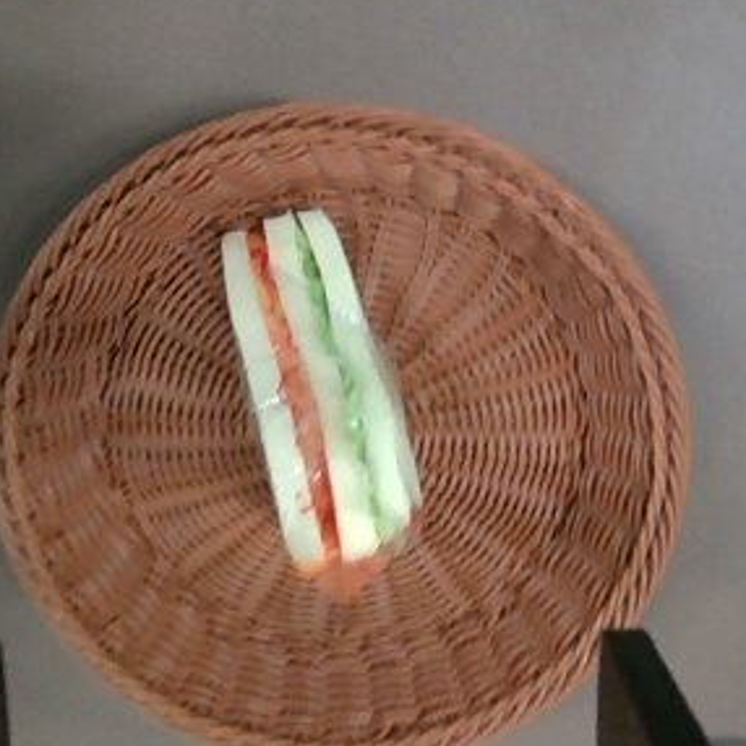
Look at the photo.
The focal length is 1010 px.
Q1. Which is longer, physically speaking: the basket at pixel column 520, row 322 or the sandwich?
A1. The basket

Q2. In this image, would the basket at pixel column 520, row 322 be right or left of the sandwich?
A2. Right

